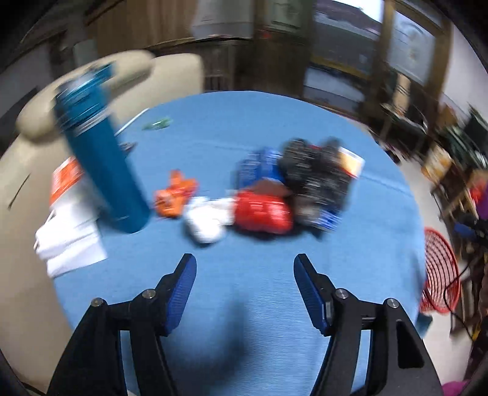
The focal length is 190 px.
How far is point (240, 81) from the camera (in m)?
1.782
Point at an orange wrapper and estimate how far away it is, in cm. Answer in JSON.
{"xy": [175, 195], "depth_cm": 26.4}
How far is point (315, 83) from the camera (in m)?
2.170
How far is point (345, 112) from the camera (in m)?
2.233
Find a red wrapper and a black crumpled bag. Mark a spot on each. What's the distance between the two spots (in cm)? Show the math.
Red wrapper: at (264, 213), depth ≈ 22.3 cm
Black crumpled bag: at (314, 170), depth ≈ 22.4 cm
Gap across the image ≈ 8.5 cm
Depth gap = 22.4 − 22.3 = 0.1 cm
Straight-line distance = √(gap across the image² + depth gap²) = √(8.5² + 0.1²) = 8.5 cm
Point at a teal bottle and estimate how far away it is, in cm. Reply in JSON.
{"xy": [101, 164], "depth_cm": 16.2}
